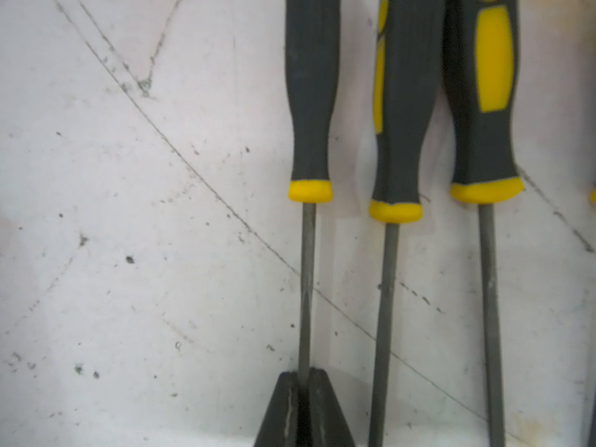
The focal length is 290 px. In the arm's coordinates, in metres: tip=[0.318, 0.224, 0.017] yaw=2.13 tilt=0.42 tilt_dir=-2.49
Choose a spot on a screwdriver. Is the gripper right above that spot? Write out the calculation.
Screwdriver: pixel (411, 13)
Going straight down, the gripper lands at: (301, 387)
Offset right in the image ≈ 0.027 m
Offset up in the image ≈ 0.099 m
Image right, in the arm's axes = (cos(yaw), sin(yaw)) = (cos(2.13), sin(2.13)) = (-0.531, 0.848)
Image up, in the arm's axes = (-sin(yaw), cos(yaw)) = (-0.848, -0.531)
Move = offset right * image right + offset up * image up = 0.027 * (-0.531, 0.848) + 0.099 * (-0.848, -0.531) = (-0.098, -0.030) m
New position = tip + move = (0.318, 0.224) + (-0.098, -0.030) = (0.220, 0.194) m
Distance to move = sqrt((-0.098)^2 + (-0.030)^2) = 0.102 m
Lined up (within 0.02 m)? 0.102 >= 0.02, so no
